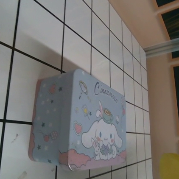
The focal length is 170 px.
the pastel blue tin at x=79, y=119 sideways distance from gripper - Right 0.2 inches.
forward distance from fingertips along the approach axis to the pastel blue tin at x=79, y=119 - 4.3 inches.
